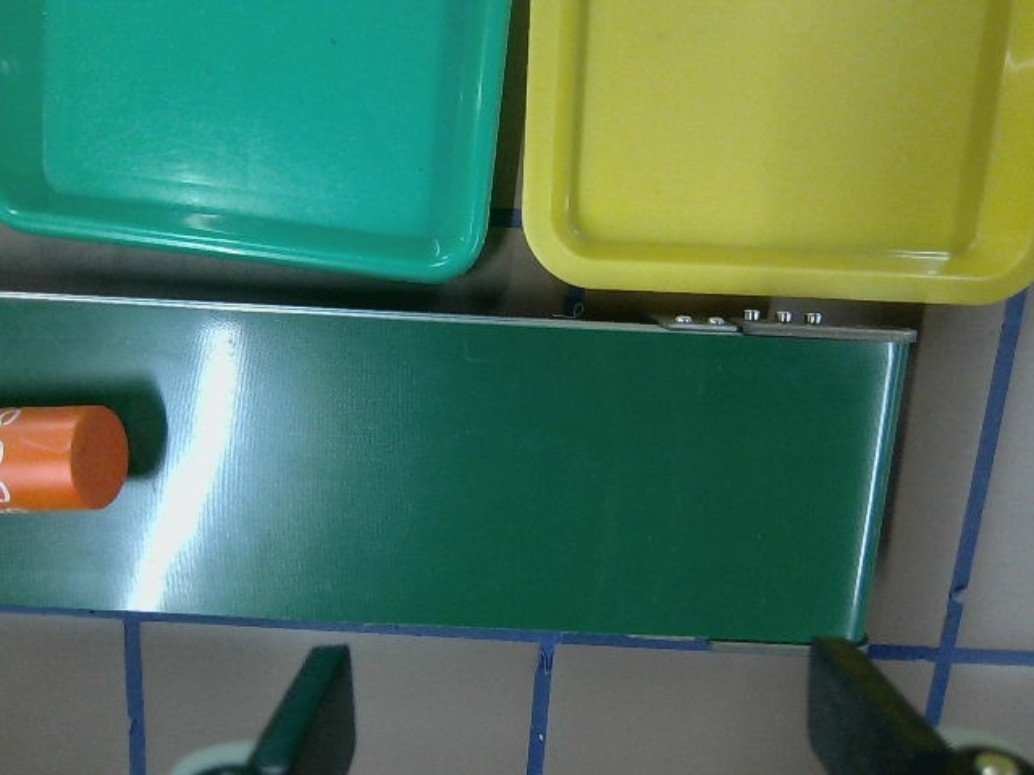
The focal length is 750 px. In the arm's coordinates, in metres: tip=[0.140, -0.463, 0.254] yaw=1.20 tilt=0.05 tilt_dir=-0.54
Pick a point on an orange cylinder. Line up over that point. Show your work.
Orange cylinder: at (62, 452)
Where the gripper would land: (551, 454)
Offset right in the picture ≈ -0.208 m
Offset up in the picture ≈ 0.010 m
Picture right, in the arm's axes = (cos(yaw), sin(yaw)) = (cos(1.20), sin(1.20)) = (0.362, 0.932)
Picture up, in the arm's axes = (-sin(yaw), cos(yaw)) = (-0.932, 0.362)
Move = offset right × picture right + offset up × picture up = -0.208 × (0.362, 0.932) + 0.010 × (-0.932, 0.362) = (-0.085, -0.190) m
New position = tip + move = (0.140, -0.463) + (-0.085, -0.190) = (0.055, -0.653) m
Distance to move = √((-0.085)² + (-0.190)²) = 0.208 m
Lined up already (within 0.02 m)? 0.208 ≥ 0.02, so no
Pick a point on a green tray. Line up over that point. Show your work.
Green tray: at (314, 133)
Where the gripper would land: (551, 454)
Offset right in the picture ≈ -0.118 m
Offset up in the picture ≈ 0.156 m
Picture right, in the arm's axes = (cos(yaw), sin(yaw)) = (cos(1.20), sin(1.20)) = (0.362, 0.932)
Picture up, in the arm's axes = (-sin(yaw), cos(yaw)) = (-0.932, 0.362)
Move = offset right × picture right + offset up × picture up = -0.118 × (0.362, 0.932) + 0.156 × (-0.932, 0.362) = (-0.188, -0.054) m
New position = tip + move = (0.140, -0.463) + (-0.188, -0.054) = (-0.048, -0.517) m
Distance to move = √((-0.188)² + (-0.054)²) = 0.196 m
Lined up already (within 0.02 m)? 0.196 ≥ 0.02, so no
